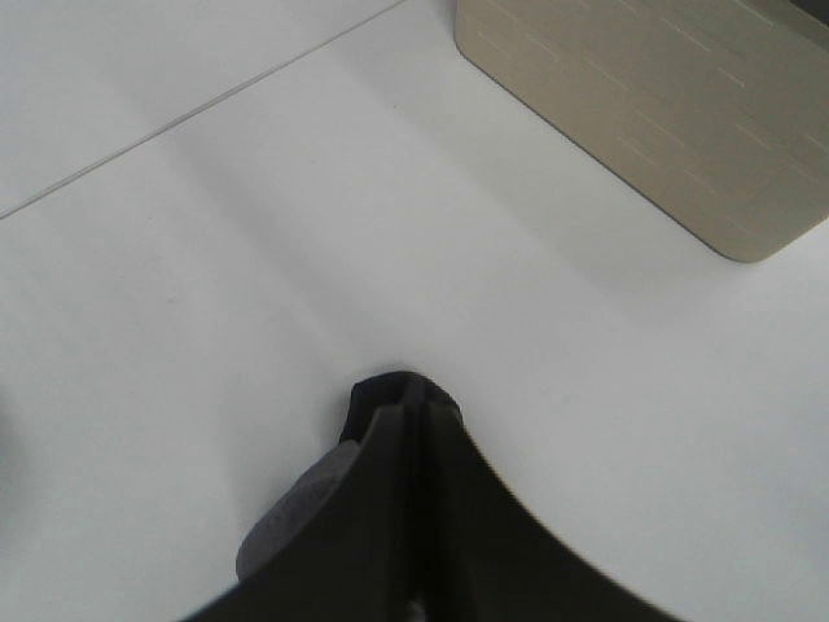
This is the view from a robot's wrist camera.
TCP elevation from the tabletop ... 283 mm
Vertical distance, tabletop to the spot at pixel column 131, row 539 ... 0 mm
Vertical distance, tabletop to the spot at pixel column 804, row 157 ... 119 mm
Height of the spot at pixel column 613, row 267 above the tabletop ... 0 mm
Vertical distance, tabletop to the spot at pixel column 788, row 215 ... 72 mm
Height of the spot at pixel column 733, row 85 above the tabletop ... 132 mm
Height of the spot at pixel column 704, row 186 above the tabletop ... 50 mm
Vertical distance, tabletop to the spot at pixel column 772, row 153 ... 107 mm
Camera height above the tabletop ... 405 mm
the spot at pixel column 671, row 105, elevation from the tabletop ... 93 mm
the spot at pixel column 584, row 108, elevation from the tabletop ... 42 mm
